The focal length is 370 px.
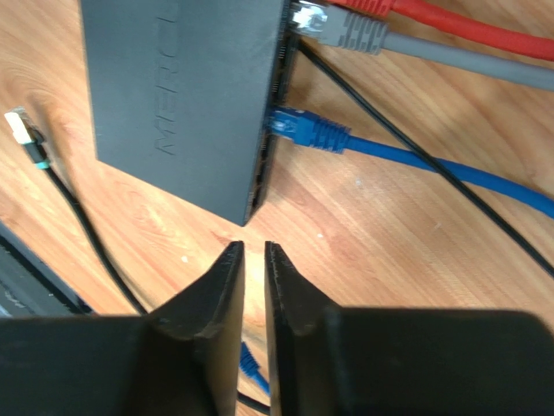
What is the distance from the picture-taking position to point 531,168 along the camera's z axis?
15.1 cm

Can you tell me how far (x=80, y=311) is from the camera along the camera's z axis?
1.216 ft

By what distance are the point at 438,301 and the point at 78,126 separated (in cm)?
24.3

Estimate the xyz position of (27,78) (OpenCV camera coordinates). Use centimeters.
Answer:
(-16.7, -8.7, 23.8)

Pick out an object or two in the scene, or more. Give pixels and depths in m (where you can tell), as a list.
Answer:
- switch port (269, 130): 0.165 m
- grey plug (340, 30): 0.132 m
- blue plug (297, 128): 0.157 m
- red cable (514, 39)

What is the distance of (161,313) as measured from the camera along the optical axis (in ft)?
0.251

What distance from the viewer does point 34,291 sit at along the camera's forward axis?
38.4 cm

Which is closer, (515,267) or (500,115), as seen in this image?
(500,115)

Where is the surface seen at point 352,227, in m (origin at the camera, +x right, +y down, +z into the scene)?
(0.039, 0.010, 0.196)

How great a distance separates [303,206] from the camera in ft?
0.660

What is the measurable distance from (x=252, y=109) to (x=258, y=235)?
0.090 m

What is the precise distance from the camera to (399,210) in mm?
181

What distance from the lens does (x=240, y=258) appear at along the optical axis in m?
0.122

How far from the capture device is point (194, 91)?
16.3 cm

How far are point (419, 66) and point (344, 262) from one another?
4.20 inches

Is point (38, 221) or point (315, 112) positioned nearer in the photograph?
point (315, 112)

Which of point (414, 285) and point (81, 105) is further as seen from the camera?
point (81, 105)

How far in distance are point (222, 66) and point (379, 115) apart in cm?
6.9
